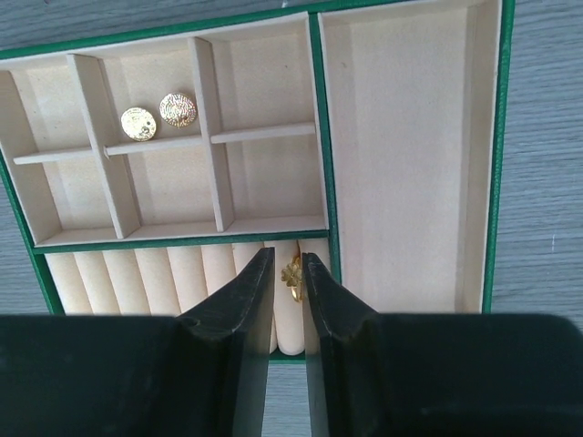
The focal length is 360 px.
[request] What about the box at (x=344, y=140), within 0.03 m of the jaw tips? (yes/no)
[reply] no
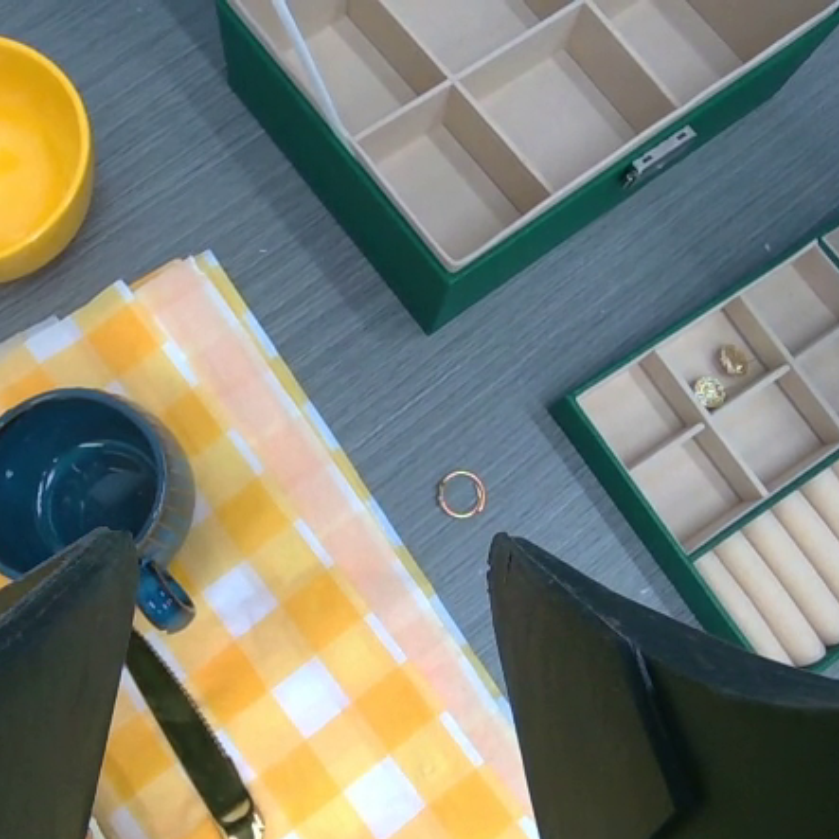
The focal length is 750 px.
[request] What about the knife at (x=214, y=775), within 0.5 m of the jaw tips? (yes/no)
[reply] yes
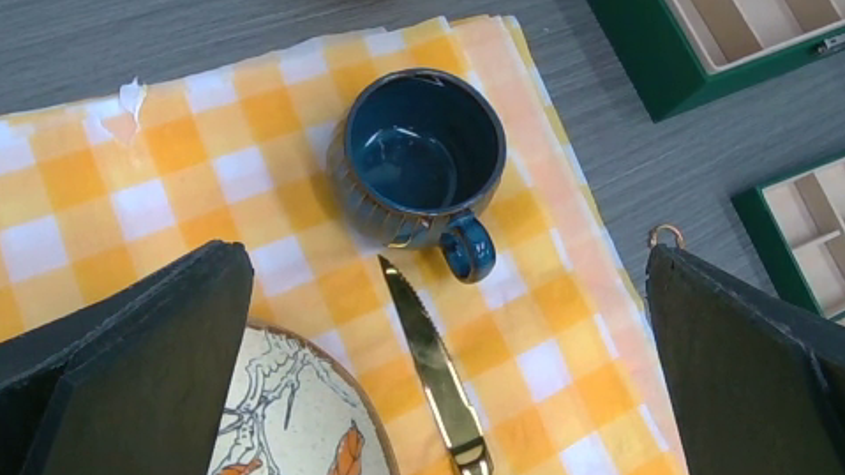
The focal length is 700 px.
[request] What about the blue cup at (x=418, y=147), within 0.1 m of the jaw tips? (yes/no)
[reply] no
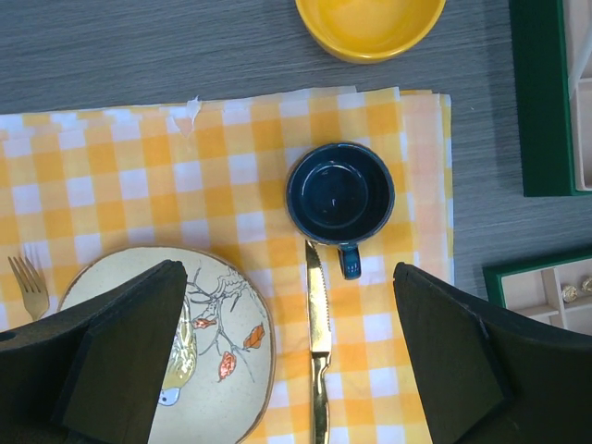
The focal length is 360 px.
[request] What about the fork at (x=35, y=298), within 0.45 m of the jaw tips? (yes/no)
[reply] yes
